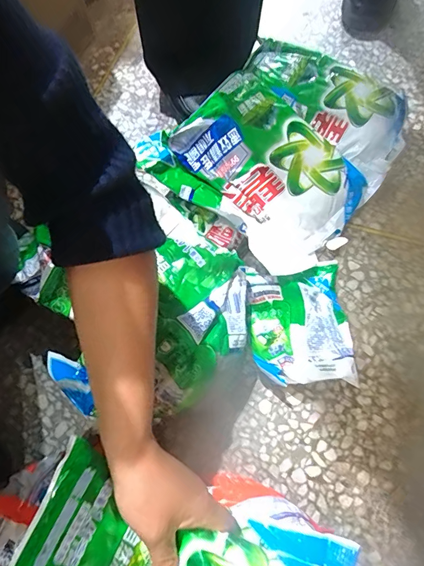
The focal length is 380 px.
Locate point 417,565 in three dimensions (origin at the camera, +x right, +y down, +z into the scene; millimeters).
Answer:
(219, 300, 396)

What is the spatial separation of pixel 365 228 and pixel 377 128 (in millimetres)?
149

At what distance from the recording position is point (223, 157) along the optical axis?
509 millimetres

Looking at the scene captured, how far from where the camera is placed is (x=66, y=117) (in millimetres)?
277

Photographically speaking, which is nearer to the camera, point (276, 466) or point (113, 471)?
point (113, 471)

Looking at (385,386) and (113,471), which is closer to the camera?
(113,471)

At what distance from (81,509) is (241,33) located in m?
0.635

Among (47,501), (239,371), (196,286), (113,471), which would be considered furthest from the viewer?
(239,371)

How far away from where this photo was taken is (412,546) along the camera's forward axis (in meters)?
0.402

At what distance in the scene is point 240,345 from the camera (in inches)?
16.59

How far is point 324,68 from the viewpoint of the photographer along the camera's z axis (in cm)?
56.4

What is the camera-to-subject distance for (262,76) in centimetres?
58.1

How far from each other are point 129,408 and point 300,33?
753 mm

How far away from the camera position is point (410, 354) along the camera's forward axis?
1.560 feet

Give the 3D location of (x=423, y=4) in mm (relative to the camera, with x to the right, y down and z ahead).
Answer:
(430, -565, 762)

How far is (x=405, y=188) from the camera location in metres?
0.569

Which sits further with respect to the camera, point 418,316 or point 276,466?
point 418,316

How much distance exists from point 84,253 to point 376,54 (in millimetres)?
668

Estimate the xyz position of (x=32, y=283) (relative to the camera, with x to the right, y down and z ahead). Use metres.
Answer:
(-0.225, 0.001, 0.474)

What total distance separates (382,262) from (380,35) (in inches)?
18.23

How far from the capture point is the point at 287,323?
0.465 meters

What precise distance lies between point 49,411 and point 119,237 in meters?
0.317

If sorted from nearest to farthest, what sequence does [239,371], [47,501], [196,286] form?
[47,501], [196,286], [239,371]
